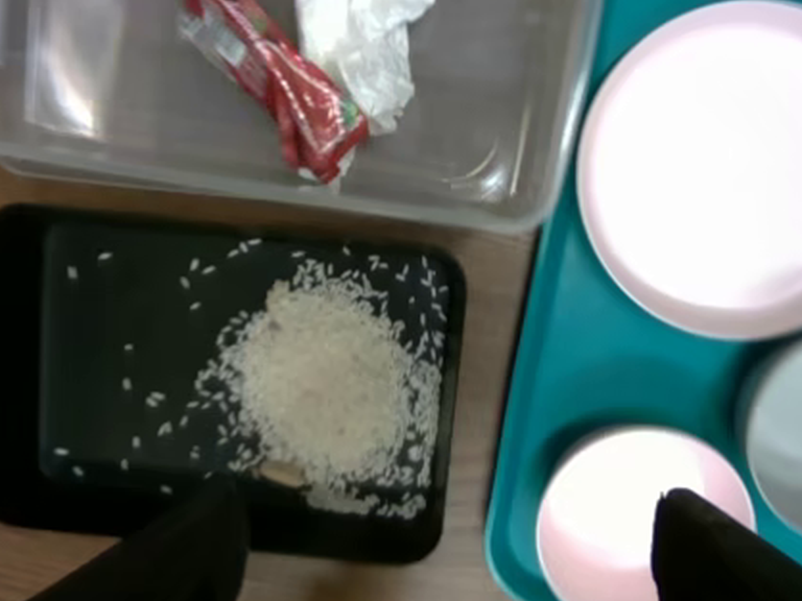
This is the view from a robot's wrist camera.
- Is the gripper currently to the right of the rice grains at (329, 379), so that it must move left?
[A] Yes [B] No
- A
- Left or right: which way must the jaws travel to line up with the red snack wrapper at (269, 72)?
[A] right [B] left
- B
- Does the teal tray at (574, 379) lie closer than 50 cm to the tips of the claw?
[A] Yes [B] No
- A
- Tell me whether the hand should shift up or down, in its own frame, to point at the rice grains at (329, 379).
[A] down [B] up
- A
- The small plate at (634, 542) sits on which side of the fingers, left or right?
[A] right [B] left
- A
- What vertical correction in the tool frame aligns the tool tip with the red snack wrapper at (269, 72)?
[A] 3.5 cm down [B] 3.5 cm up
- B
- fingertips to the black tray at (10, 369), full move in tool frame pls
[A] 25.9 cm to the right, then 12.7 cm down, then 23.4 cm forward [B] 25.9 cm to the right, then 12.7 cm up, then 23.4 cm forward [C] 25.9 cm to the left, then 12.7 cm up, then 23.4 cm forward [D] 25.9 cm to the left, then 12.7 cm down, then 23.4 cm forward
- D
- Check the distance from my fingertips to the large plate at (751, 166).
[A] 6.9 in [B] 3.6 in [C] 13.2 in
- C
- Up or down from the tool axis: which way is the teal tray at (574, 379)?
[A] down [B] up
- A
